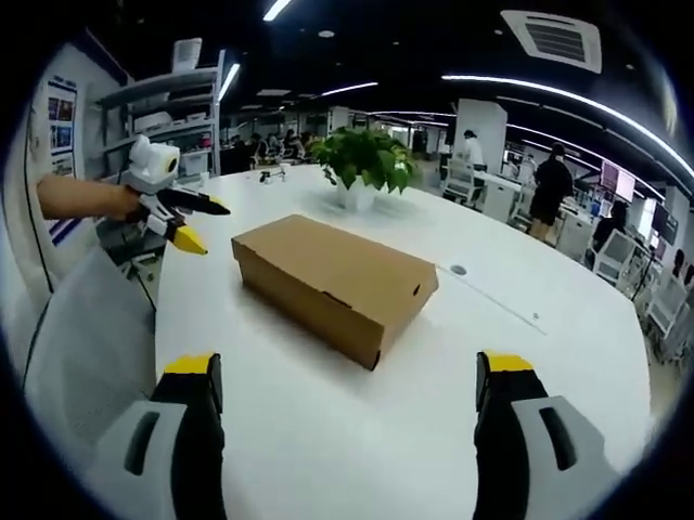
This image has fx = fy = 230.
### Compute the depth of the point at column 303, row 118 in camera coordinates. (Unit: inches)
approximately 225.1in

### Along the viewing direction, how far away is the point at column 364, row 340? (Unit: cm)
approximately 24.0cm

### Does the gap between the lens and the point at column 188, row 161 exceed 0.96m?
yes

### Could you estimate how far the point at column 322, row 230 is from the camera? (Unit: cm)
approximately 39.7cm

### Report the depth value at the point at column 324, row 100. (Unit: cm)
approximately 548.3cm

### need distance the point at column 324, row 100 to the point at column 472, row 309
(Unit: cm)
approximately 695.0cm

